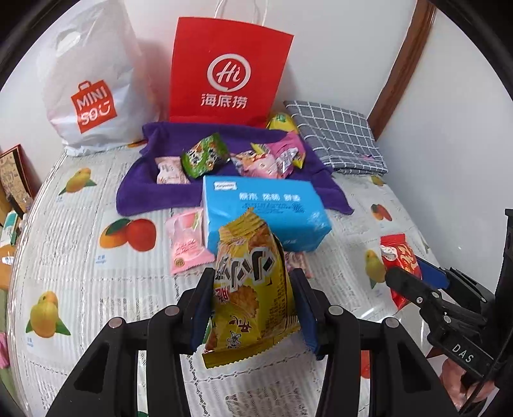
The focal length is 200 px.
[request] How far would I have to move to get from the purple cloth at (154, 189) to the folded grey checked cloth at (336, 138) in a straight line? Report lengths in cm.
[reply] Approximately 47.6cm
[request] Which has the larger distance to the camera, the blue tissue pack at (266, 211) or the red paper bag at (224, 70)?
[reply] The red paper bag
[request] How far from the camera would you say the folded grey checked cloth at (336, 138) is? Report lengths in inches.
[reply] Approximately 18.8in
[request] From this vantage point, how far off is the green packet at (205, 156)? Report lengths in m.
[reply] Approximately 0.296m
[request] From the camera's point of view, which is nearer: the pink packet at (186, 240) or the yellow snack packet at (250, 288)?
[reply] The yellow snack packet
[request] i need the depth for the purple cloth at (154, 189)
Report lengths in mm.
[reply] Approximately 234mm
